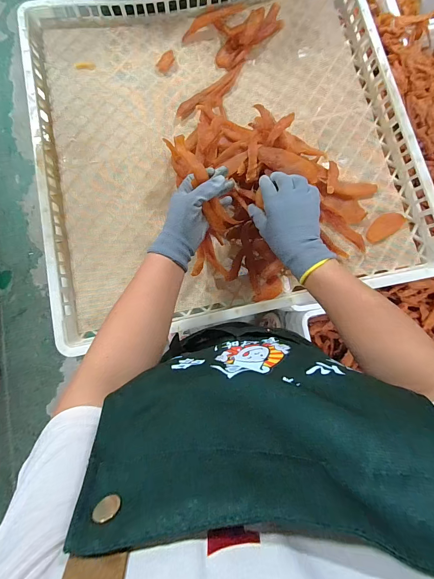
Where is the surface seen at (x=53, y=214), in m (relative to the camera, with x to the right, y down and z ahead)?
(-0.302, -0.143, 0.514)

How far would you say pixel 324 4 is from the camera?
0.534 meters

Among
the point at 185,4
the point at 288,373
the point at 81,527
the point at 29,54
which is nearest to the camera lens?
the point at 81,527

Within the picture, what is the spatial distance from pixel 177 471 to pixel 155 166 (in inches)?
19.50

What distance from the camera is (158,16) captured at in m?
0.540

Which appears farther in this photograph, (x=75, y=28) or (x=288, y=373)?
(x=75, y=28)

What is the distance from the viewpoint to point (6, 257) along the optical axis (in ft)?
4.474

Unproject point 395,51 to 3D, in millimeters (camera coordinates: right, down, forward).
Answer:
(730, -976, 1070)

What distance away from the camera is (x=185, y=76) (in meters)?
0.548

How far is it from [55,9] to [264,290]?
69.4 cm

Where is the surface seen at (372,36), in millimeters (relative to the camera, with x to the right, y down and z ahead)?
(303, -493, 504)

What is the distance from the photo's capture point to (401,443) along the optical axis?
0.203 m

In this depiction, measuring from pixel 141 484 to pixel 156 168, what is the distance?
1.620 ft

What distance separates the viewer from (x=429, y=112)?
1.003 metres

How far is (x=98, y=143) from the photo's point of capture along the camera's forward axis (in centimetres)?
52.0

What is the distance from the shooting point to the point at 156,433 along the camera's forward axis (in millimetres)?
214

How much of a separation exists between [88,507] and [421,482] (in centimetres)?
18.5

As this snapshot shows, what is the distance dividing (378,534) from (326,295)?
0.260m

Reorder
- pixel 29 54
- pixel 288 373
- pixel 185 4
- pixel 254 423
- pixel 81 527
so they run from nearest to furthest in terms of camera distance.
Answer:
pixel 81 527 → pixel 254 423 → pixel 288 373 → pixel 29 54 → pixel 185 4

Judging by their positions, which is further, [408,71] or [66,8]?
[408,71]

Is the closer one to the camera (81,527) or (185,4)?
(81,527)

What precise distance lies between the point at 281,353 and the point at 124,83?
590 mm

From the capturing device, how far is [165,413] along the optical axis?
0.229 meters
